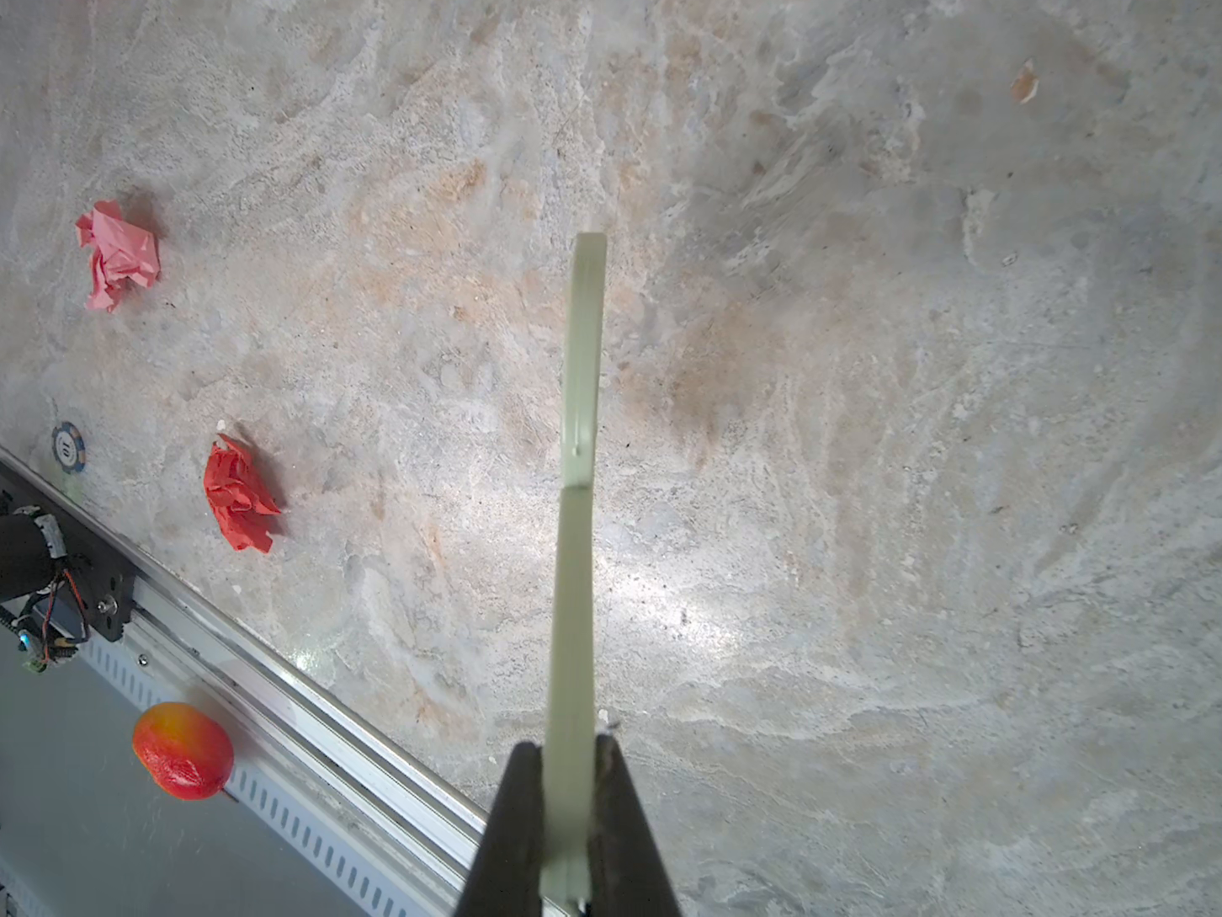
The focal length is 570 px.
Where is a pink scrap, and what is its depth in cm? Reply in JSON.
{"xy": [121, 245], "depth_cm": 36.7}
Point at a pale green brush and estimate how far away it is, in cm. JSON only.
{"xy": [571, 722], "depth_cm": 8.6}
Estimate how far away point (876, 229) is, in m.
0.220
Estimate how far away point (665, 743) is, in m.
0.292
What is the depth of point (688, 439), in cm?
26.2
